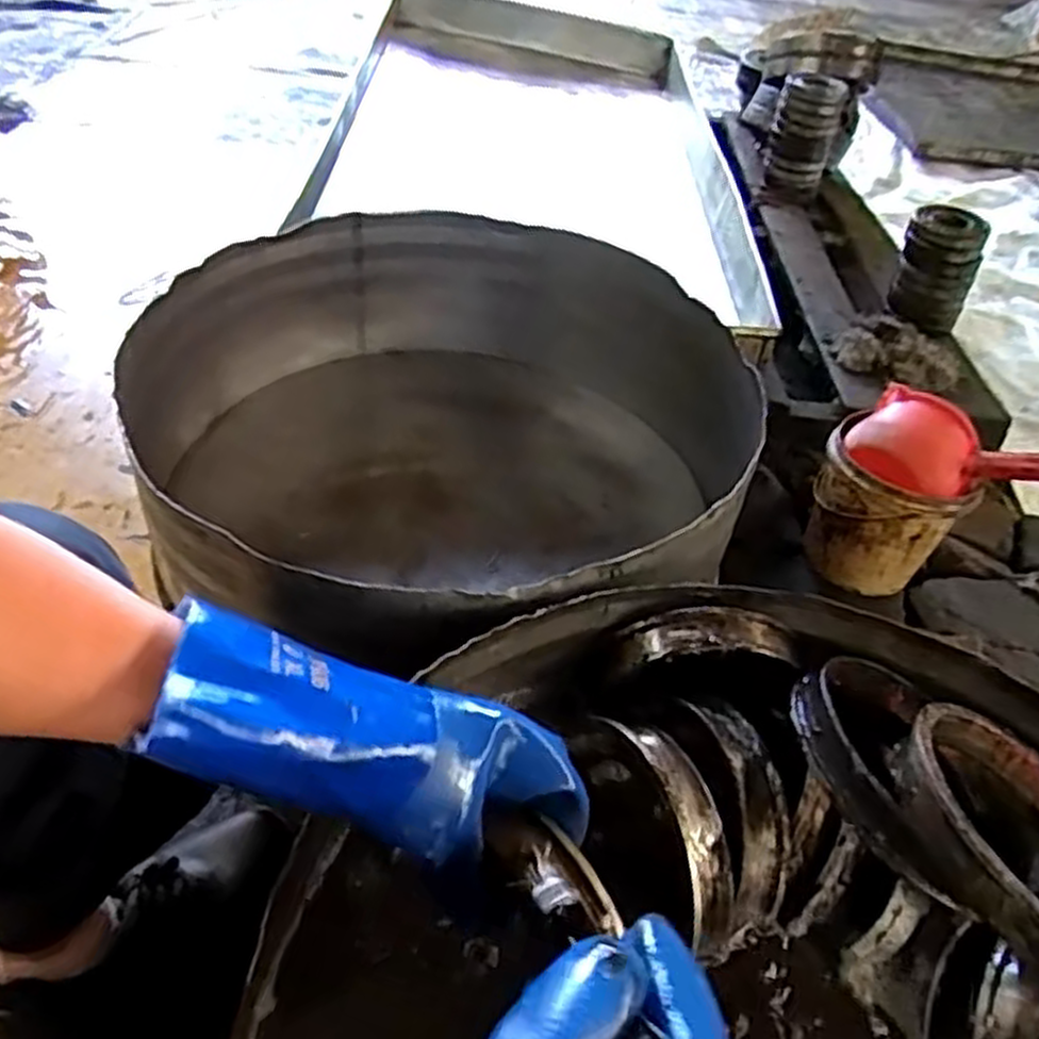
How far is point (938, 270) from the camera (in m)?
1.285
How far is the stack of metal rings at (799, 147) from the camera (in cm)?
163.9
